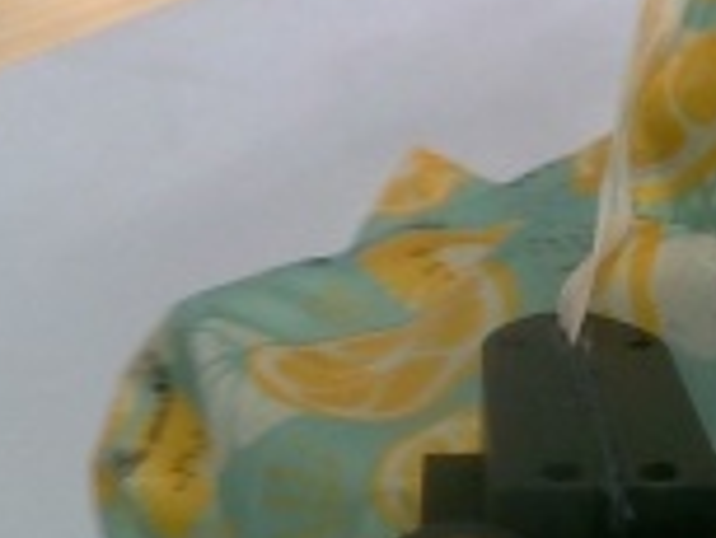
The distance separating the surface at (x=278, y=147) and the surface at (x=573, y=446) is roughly 355 mm.
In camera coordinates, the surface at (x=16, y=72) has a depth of 437 mm.
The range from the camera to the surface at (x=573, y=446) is 85 mm.
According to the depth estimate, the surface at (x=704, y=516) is 77 mm from the camera.
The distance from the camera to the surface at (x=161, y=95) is 438 mm.
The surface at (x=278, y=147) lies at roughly 431 mm from the camera.
